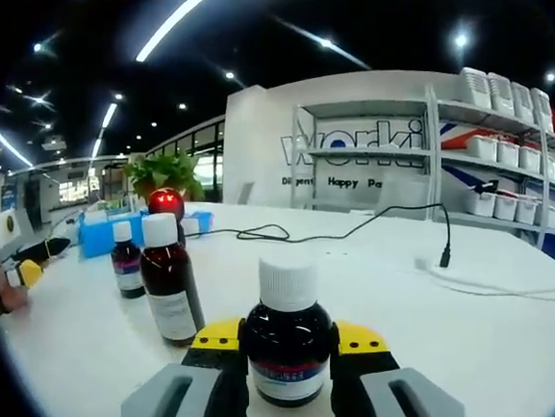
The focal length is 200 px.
1. Distance from camera to the bottle at [288, 338]: does it exceed 4cm? Reply YES or NO.
YES
2. What's the depth to the point at [236, 273], in centimeters? Use a full sentence.
The z-distance from the camera to the point at [236, 273] is 31.0cm.
3. I need to know: is the point at [278, 195] over 510cm from the camera? Reply YES or NO.
NO
4. How far do you reckon the point at [355, 361] is from the bottle at [288, 338], in centimeters? Use a full sentence.
The 3D distance between the point at [355, 361] and the bottle at [288, 338] comes to 3.1cm.
5. How much distance lies between the point at [236, 273] and the point at [423, 342], point to point, in centimeters? Use a full sentence.
From the point at [236, 273] to the point at [423, 342] it is 27.7cm.
6. hey which is further back, the point at [287, 135] or the point at [423, 342]
Use a full sentence.
Of the point at [287, 135] and the point at [423, 342], the one sitting further away is the point at [287, 135].
7. I'd like to know how much farther the point at [317, 315] is than the point at [355, 361] from where the camera is. [centimeters] Use a full sentence.
The front-to-back separation from the point at [355, 361] back to the point at [317, 315] is 2.9cm.
8. dist the point at [331, 355] to the point at [278, 195], in centimeters? Use a full sentence.
The point at [278, 195] lies at a distance from the point at [331, 355] of about 292.5cm.
